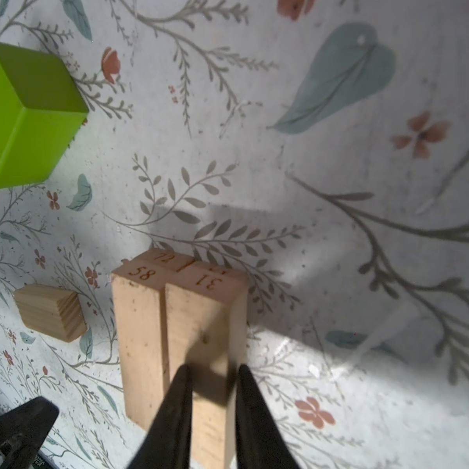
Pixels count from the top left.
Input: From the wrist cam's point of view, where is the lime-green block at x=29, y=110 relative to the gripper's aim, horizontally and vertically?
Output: Move 71 mm left and 80 mm up to align with the lime-green block at x=29, y=110.
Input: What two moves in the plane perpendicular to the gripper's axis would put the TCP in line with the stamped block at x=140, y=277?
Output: To line the gripper up with the stamped block at x=140, y=277 in its own frame, it should move 27 mm left and 27 mm up.
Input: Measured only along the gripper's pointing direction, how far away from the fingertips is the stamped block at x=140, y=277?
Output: 20 mm along the approach axis.
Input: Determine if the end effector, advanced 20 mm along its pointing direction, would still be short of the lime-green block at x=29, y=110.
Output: Yes
